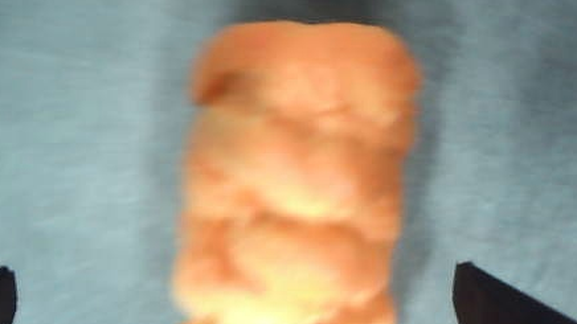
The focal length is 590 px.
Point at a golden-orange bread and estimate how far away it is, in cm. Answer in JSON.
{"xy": [301, 139], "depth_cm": 12.9}
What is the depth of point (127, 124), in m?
0.18
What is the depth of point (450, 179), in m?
0.17
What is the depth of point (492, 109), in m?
0.16
